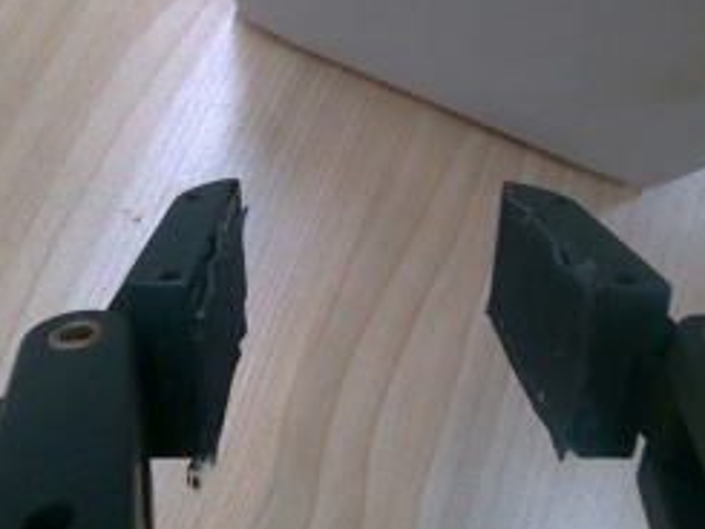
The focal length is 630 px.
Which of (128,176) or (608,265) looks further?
(128,176)

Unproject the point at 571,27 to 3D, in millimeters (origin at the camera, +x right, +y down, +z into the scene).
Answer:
(48, -52, 137)

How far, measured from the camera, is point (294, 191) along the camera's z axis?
0.651ft

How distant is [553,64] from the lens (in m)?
0.153

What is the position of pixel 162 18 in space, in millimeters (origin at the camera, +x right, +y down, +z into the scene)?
(-64, -82, 203)

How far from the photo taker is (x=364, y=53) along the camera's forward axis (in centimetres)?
18.7

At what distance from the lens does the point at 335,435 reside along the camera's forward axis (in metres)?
0.188

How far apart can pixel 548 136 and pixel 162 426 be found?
0.150m

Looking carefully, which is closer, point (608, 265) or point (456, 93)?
point (608, 265)

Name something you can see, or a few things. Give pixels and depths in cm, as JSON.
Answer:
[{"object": "box wall", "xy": [585, 27], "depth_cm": 13.5}]

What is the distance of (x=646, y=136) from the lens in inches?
6.64

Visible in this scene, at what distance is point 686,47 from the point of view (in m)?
0.128

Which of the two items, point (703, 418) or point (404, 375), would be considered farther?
point (404, 375)

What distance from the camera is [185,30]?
20.3 centimetres

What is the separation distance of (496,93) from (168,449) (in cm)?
13.7

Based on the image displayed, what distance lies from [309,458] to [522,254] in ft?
0.361

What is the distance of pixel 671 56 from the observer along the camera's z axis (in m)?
0.132

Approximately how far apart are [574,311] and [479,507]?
124 millimetres
